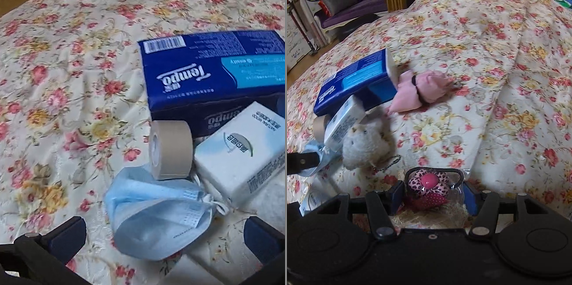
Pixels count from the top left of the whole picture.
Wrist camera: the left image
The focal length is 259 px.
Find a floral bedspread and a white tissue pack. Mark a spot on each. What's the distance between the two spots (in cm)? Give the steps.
Floral bedspread: pixel (25, 107), depth: about 25.5 cm
White tissue pack: pixel (247, 155), depth: about 17.2 cm
Gap in the image plane: about 22.2 cm
Depth gap = 25.5 - 17.2 = 8.3 cm
Distance = sqrt(gap in the image plane^2 + depth gap^2) = sqrt(22.2^2 + 8.3^2) = 23.7 cm
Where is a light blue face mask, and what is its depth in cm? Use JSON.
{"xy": [158, 221], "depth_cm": 17.3}
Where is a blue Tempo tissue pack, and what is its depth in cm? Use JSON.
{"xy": [226, 72], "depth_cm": 20.3}
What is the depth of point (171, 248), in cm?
16.8
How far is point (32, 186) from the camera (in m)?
0.214
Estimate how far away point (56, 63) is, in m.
0.279
